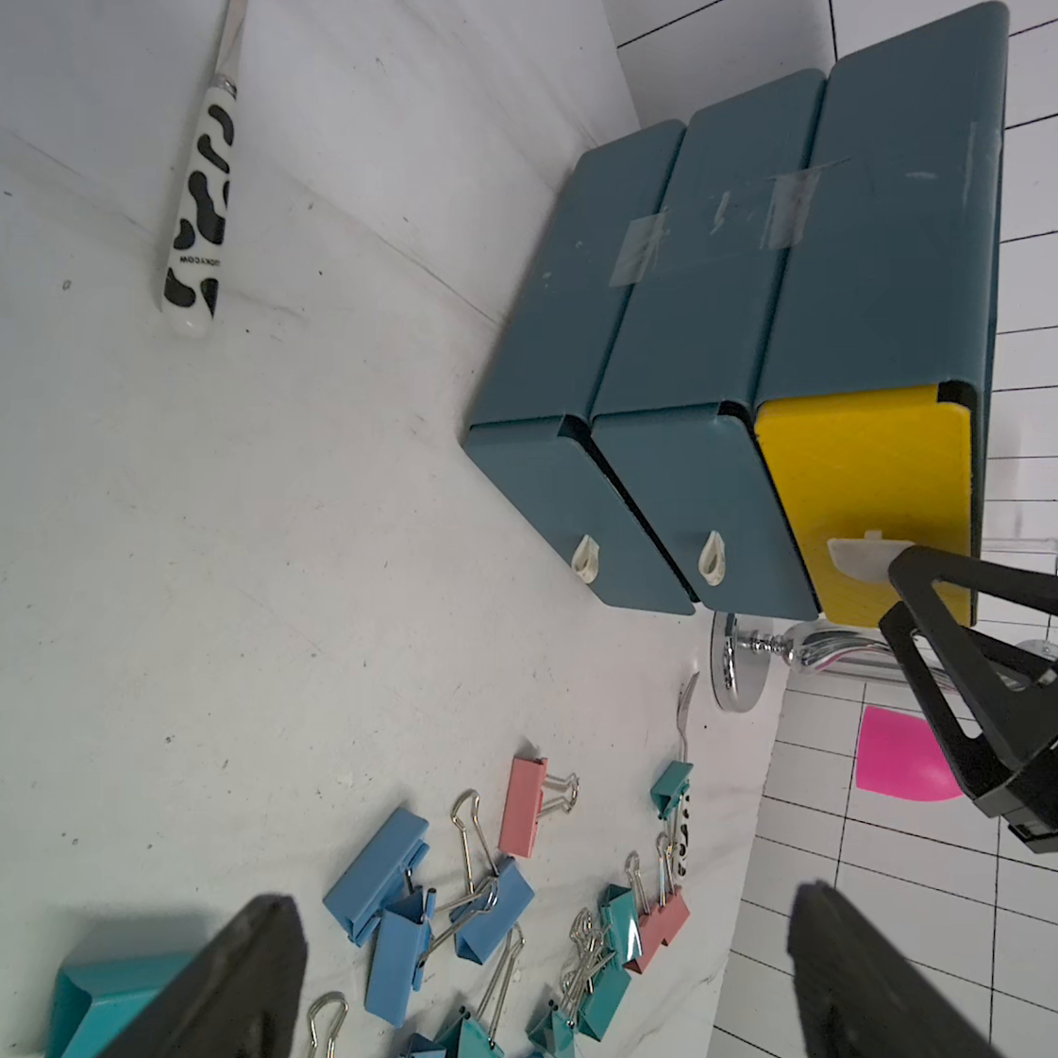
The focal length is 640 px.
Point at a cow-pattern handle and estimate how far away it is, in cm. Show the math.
Position in the image: (191, 278)
Edge pixels: (184, 332), (219, 86)
Apparent size = sqrt((219 - 184)^2 + (332 - 86)^2) = 248 px
Physical size: about 8.3 cm
Distance = focal length * physical size / apparent size = 640 * 8.3 / 248 = 21.4 cm
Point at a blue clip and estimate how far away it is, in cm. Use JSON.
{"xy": [374, 884], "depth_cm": 28.1}
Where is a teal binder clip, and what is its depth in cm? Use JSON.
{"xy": [103, 994], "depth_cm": 18.9}
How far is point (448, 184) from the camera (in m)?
0.321
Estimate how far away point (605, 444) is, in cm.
28.7
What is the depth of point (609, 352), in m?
0.299
